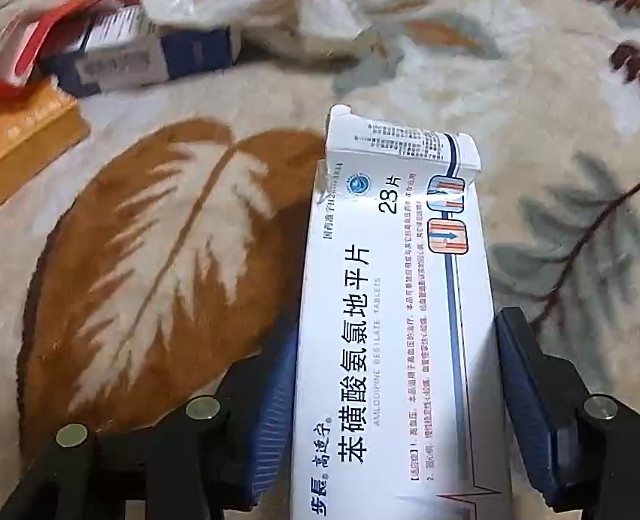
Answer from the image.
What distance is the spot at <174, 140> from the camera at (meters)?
The distance from the camera to the spot at <174, 140> is 0.194 meters.

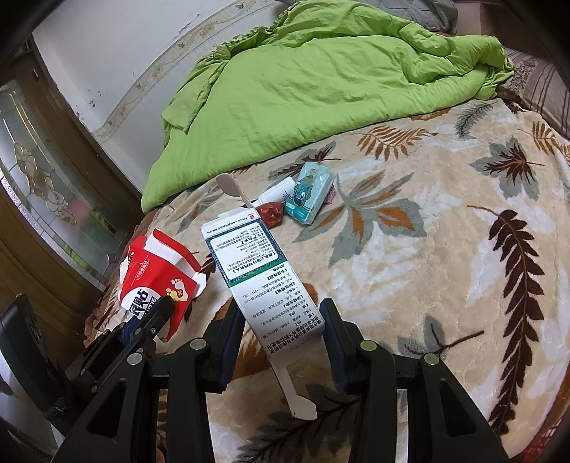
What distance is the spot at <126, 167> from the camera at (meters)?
The distance from the camera to the spot at <126, 167> is 0.953 meters.

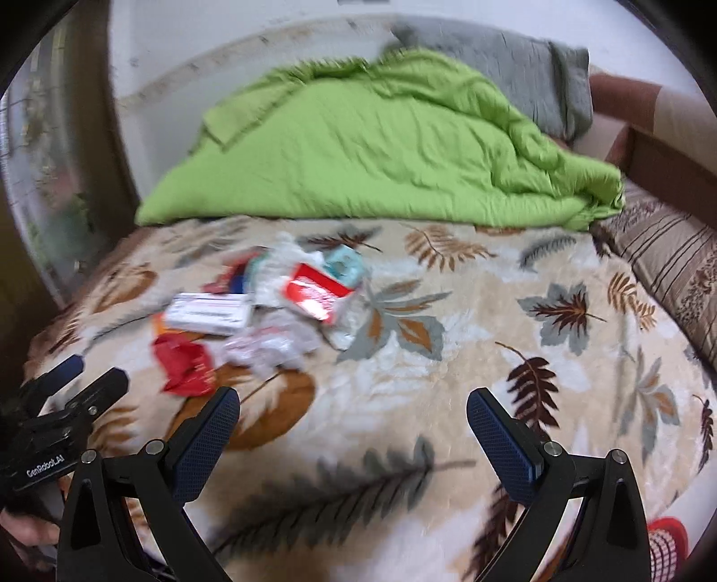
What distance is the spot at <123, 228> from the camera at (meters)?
The distance from the camera to the spot at <123, 228> is 0.817 meters.

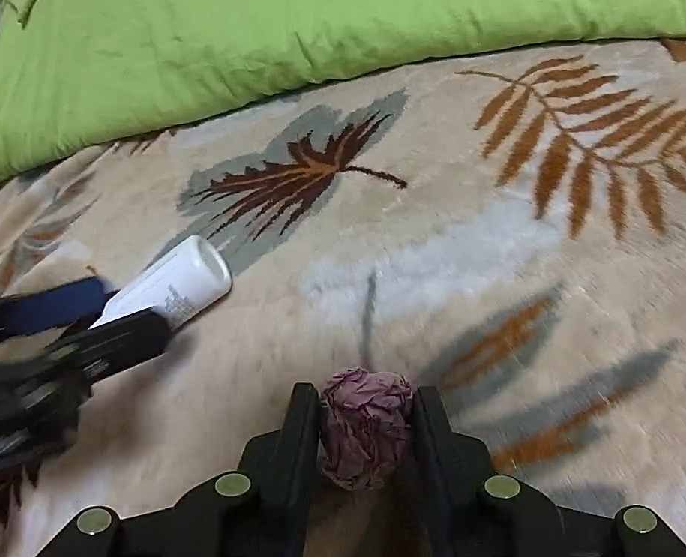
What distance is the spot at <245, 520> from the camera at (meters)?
The distance from the camera to the spot at <245, 520> is 0.077 meters.

